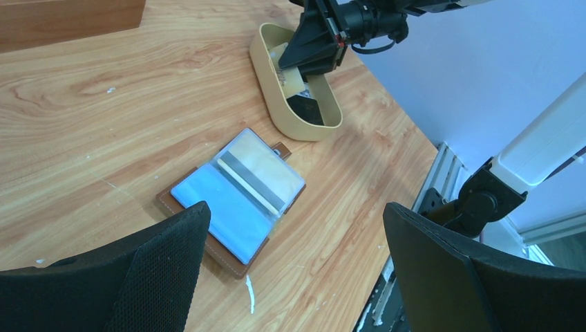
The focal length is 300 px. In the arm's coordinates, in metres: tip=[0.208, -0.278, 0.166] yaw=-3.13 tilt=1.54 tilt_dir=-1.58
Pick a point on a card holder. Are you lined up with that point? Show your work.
Card holder: pixel (212, 250)
Spot straight below the gripper: (200, 285)
Offset right in the image ~ -0.001 m
Offset up in the image ~ 0.024 m
Image right, in the arm's axes = (cos(yaw), sin(yaw)) = (cos(-3.13), sin(-3.13)) = (-1.000, -0.012)
Image up, in the arm's axes = (-sin(yaw), cos(yaw)) = (0.012, -1.000)
Move = offset right * image right + offset up * image up = -0.001 * (-1.000, -0.012) + 0.024 * (0.012, -1.000) = (0.001, -0.024) m
Target = tip + move = (0.208, -0.278) + (0.001, -0.024) = (0.209, -0.302) m
Distance to move = sqrt(0.001**2 + (-0.024)**2) = 0.024 m
Lined up (within 0.02 m)? 0.024 >= 0.02, so no
